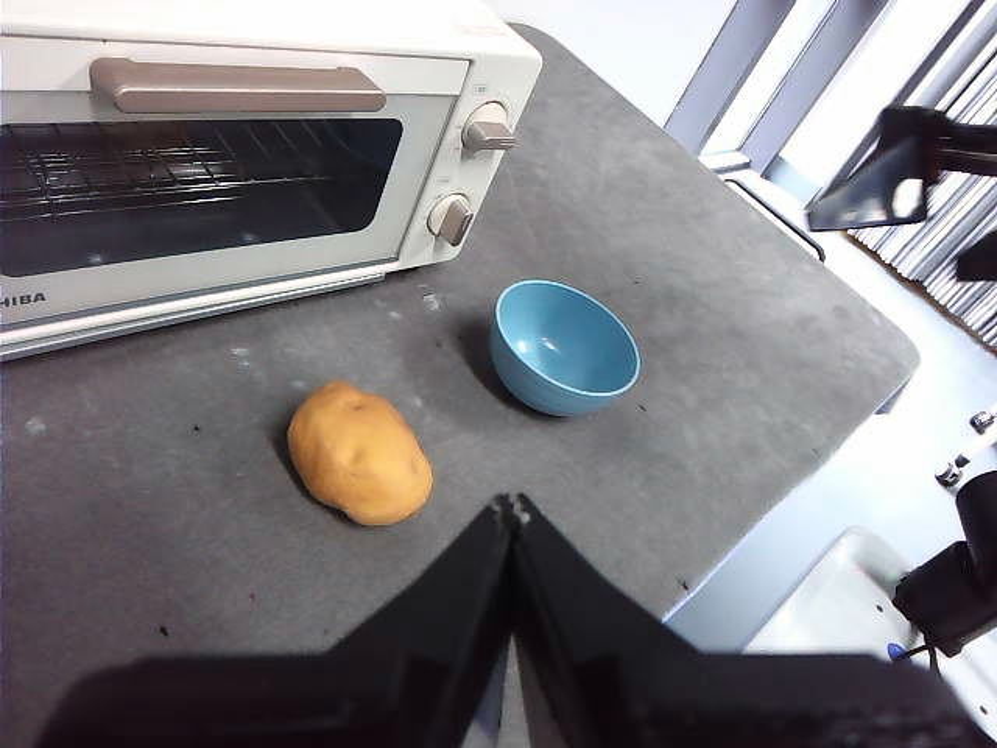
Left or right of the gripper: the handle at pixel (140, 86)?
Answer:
left
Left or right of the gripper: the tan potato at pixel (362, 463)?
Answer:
left
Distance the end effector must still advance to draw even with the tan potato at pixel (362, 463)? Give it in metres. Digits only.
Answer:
0.240
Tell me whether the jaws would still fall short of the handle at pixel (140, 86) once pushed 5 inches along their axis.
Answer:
Yep
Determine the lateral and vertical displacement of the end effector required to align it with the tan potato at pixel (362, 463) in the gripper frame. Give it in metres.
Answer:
left by 0.082 / down by 0.110
